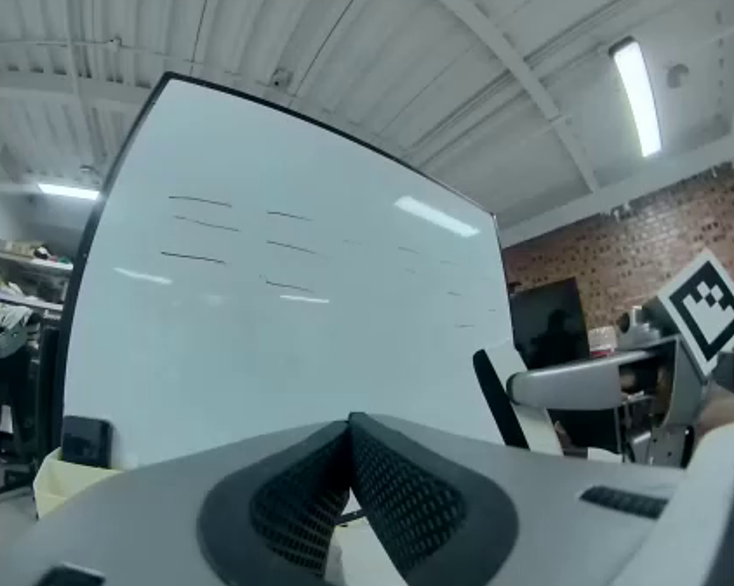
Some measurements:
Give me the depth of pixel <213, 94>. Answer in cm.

About 44.8 centimetres from the camera.

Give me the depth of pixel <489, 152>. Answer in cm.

About 203.7 centimetres from the camera.

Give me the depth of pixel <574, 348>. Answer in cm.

About 174.2 centimetres from the camera.

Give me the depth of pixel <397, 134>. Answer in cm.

About 188.9 centimetres from the camera.

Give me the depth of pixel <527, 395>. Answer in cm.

About 16.5 centimetres from the camera.

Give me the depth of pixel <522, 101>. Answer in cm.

About 154.0 centimetres from the camera.

